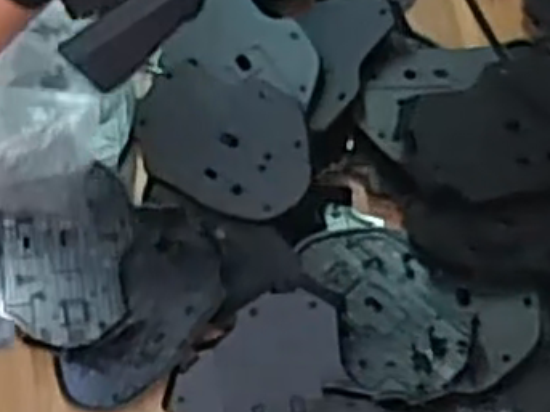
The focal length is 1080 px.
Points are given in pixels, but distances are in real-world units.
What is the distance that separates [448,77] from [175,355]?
8.79 inches

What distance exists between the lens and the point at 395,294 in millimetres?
571

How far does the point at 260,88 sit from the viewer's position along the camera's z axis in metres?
0.606

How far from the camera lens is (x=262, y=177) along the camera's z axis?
596 millimetres

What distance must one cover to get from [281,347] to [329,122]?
0.130m

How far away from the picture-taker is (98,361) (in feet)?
1.928

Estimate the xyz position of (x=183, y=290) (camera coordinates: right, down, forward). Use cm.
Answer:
(-5.0, 4.7, 58.9)

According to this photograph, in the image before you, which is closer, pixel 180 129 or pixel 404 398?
pixel 404 398

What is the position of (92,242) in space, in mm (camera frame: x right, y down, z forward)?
(-101, 21, 601)

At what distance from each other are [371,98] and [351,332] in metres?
0.141

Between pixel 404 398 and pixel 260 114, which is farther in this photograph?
pixel 260 114

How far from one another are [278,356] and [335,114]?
0.459 feet

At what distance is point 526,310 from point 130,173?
23.4 cm

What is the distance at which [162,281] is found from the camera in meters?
0.593

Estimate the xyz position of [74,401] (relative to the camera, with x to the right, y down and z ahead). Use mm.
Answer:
(-108, 105, 578)

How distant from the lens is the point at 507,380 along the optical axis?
55.4 cm

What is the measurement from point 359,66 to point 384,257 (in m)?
0.111

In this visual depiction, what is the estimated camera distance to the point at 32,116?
0.564 metres

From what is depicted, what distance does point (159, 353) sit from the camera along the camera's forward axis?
58.1cm

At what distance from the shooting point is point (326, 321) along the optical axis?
0.550 meters
